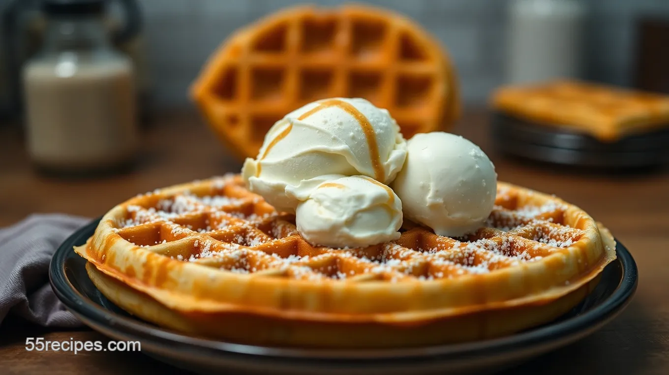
Q: From this photo, how wide is the second ice cream scoop at (447, 184)? No need to be exact.
A: 38 mm.
Q: Which has the lower depth value, the vanilla ice cream scoop at (325, 147) or the golden brown waffle at (340, 288)?
A: The golden brown waffle.
Q: Okay, and how long is the blurred waffle in background at (325, 70)? No need to be exact.
A: 160 mm.
Q: How long would the plate rim at (302, 353) be if I held it up to a ruler? No need to be exact.
A: 180 mm.
Q: How much does the vanilla ice cream scoop at (325, 147) measure along its longest side? No need to be exact.
A: 61 mm.
Q: Measure longest side of the golden brown waffle at (340, 288). No need to be exact.
A: 176 mm.
